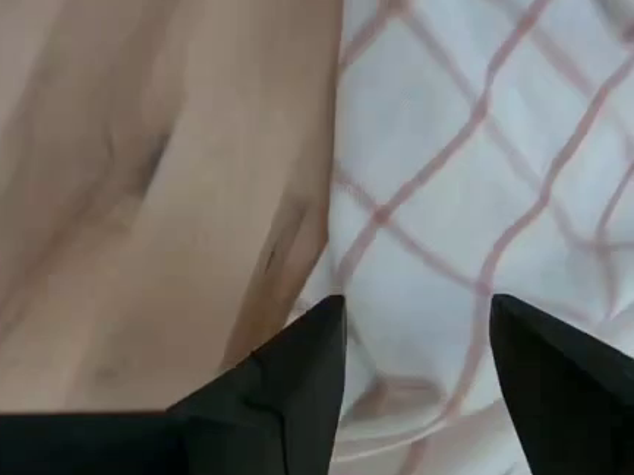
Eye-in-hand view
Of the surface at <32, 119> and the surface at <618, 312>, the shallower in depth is the surface at <32, 119>.
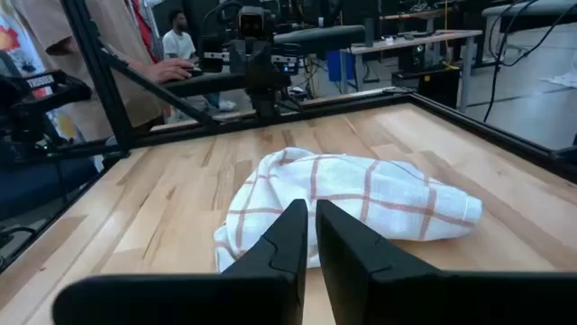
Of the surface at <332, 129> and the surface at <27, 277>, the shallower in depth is the surface at <27, 277>.
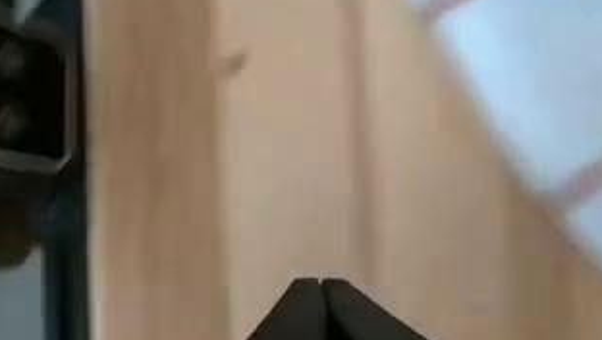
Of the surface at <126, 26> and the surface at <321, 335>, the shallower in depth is the surface at <321, 335>.
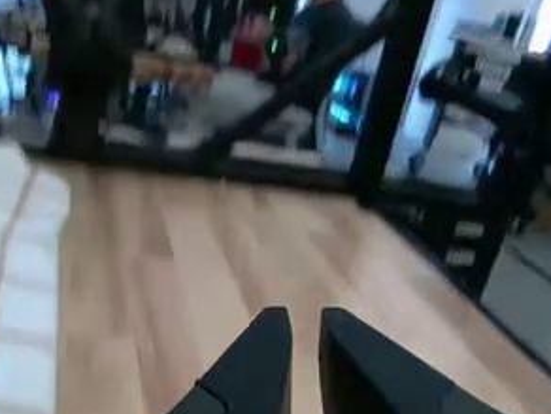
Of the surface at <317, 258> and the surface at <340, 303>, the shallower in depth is the surface at <340, 303>.
